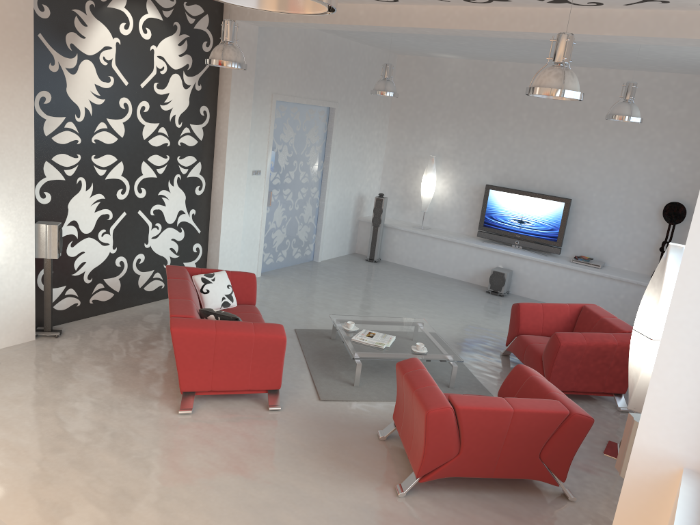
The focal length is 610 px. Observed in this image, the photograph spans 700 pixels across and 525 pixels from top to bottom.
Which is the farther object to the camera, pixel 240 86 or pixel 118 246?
pixel 240 86

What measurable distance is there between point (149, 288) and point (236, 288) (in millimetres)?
1403

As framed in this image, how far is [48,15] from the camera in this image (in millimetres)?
5363

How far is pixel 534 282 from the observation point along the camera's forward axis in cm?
929

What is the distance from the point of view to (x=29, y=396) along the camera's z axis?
4.74 metres

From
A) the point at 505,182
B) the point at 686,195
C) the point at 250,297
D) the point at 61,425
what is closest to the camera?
the point at 61,425

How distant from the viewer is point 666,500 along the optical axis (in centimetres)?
256

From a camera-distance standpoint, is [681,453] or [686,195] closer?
[681,453]

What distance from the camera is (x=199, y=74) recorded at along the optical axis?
274 inches

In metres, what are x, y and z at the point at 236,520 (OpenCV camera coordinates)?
(-0.68, 1.55, 3.64)

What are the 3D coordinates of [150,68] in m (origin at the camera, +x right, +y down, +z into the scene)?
(-2.10, -2.04, 6.38)

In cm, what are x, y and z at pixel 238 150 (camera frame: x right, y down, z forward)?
(-138, -139, 749)

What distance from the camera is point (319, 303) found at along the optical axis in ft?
25.8

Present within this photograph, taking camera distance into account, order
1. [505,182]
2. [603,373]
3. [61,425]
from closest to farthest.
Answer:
[61,425] → [603,373] → [505,182]

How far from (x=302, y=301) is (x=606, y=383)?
3.75 meters

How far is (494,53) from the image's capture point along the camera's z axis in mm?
8747

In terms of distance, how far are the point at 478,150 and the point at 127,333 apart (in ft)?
21.1

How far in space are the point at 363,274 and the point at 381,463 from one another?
17.3 ft

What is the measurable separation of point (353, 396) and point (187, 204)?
331cm

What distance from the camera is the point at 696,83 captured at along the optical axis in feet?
27.2

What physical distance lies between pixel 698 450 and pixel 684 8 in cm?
358

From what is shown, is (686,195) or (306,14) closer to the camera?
(306,14)

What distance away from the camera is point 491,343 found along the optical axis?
7.18 meters
